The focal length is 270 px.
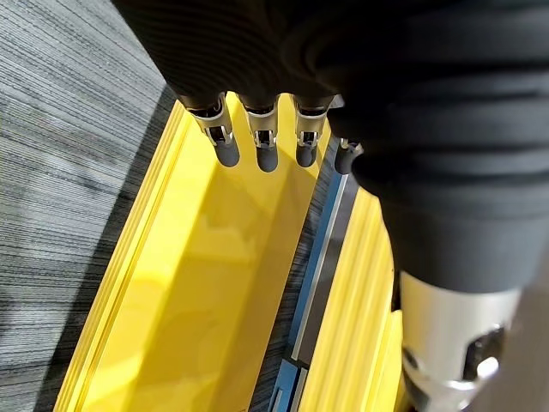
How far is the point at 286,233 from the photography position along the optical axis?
0.586m

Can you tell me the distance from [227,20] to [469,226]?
0.230 feet

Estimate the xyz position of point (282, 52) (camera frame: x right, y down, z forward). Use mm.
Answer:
(1, -43, 68)

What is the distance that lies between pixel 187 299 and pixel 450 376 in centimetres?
38.7

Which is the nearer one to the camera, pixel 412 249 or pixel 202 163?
pixel 412 249

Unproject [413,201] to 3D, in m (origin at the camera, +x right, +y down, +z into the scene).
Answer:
(0.026, -0.004, 0.053)

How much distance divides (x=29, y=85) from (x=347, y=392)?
1.699 ft

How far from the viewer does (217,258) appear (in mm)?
438

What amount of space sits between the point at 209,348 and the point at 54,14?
1.798ft

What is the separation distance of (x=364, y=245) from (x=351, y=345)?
0.065m

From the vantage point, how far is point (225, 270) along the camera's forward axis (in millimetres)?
452

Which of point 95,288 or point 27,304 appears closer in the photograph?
point 27,304

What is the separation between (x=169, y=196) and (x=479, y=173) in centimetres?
36.9

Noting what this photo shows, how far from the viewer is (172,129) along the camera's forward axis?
0.371 m

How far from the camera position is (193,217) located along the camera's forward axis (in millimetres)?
396

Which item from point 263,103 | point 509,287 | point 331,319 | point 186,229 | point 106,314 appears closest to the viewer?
point 509,287

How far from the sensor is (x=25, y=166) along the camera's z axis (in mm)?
362

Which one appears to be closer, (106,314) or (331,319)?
(331,319)

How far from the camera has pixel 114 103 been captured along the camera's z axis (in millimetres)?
445

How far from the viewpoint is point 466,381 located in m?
0.066

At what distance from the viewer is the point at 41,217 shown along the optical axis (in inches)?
14.89

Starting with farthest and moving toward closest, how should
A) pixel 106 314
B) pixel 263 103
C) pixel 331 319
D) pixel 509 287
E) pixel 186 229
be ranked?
1. pixel 186 229
2. pixel 106 314
3. pixel 331 319
4. pixel 263 103
5. pixel 509 287

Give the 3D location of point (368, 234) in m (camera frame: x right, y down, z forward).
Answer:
(0.061, 0.009, 0.185)
